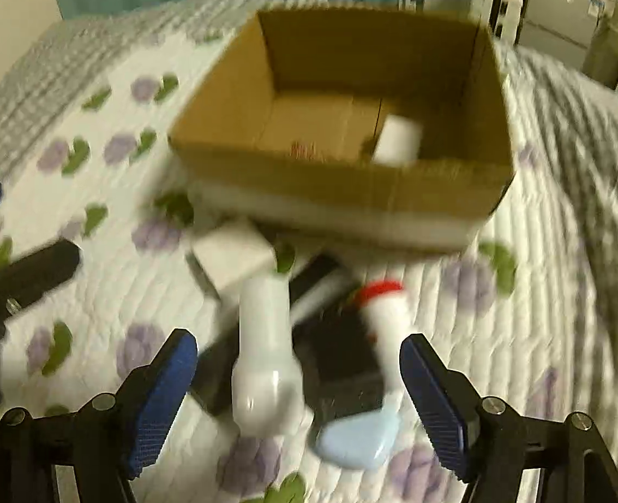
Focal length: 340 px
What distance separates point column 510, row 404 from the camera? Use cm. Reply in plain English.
The z-distance from the camera to point column 510, row 404 is 17.7 cm.
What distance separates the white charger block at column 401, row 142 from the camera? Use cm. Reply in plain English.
The z-distance from the camera to the white charger block at column 401, row 142 is 27.4 cm.
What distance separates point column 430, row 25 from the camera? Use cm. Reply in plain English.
The z-distance from the camera to point column 430, row 25 is 23.7 cm.
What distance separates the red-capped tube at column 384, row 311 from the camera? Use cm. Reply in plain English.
The z-distance from the camera to the red-capped tube at column 384, row 311 is 21.2 cm.
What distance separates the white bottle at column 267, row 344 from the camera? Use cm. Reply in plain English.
The z-distance from the camera to the white bottle at column 267, row 344 is 18.7 cm.
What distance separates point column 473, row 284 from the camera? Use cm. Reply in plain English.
The z-distance from the camera to point column 473, row 284 is 23.3 cm.
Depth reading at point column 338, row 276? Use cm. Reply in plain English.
The distance from the camera to point column 338, row 276 is 25.7 cm.
